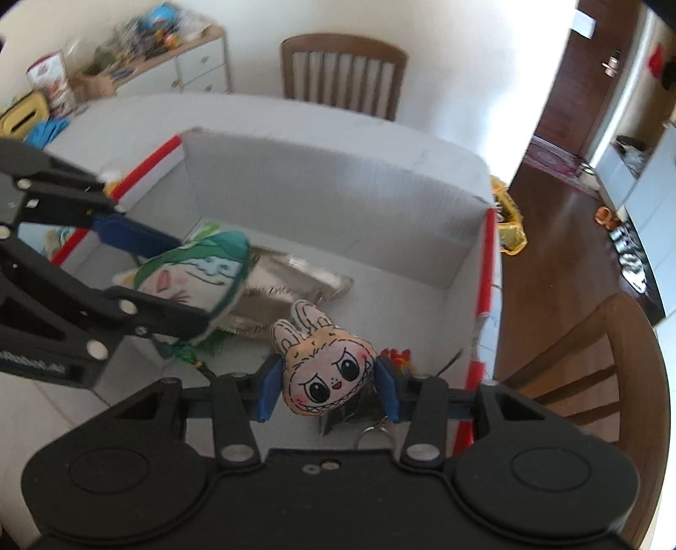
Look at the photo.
> Roughly how far is point <541, 306> from point <542, 174> in the actual scene?
Around 51 inches
> In terms of depth, which comes first from the camera: point <513, 243> or point <541, 306>?
Point <513, 243>
> Guess how far point <96, 97> is from the lens.
Around 25 inches
> Which one is closer up, point <508, 227> or point <542, 174>?
Point <508, 227>
